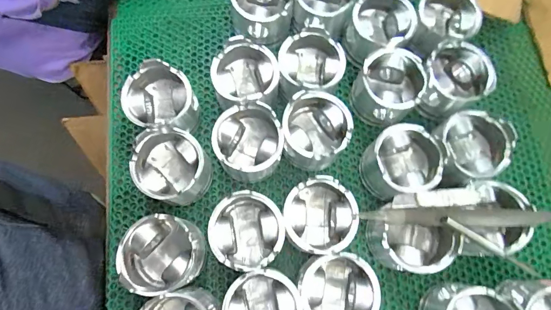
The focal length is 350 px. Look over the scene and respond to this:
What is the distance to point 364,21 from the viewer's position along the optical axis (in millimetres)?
518

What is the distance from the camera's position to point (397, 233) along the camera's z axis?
48.7 centimetres

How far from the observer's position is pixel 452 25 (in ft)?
1.77

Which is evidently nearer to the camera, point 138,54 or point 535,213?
point 535,213

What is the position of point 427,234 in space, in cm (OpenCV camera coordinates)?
(20.4, 10.6, 47.4)

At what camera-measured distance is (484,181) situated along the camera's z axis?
0.45 m

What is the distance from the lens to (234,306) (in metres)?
0.42

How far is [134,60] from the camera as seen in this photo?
556 mm

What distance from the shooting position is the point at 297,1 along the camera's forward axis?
502 mm

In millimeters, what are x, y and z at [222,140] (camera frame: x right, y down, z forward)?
(-71, -19, 472)

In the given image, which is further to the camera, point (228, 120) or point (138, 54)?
point (138, 54)

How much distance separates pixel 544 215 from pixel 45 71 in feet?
3.16

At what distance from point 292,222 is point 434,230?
0.20m

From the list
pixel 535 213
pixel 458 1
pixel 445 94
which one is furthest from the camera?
pixel 458 1

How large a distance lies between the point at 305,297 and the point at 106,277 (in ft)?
0.91

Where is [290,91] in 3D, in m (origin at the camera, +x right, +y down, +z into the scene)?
(0.021, -0.086, 0.478)

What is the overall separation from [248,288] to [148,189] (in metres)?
0.18

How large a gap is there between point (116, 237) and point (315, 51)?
1.288ft

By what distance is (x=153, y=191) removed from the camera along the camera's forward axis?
0.44m

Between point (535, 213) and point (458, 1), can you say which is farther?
point (458, 1)

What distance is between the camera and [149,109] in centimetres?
48.9

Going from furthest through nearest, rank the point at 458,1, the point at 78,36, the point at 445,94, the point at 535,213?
the point at 78,36
the point at 458,1
the point at 445,94
the point at 535,213

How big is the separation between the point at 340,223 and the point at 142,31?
0.43 metres
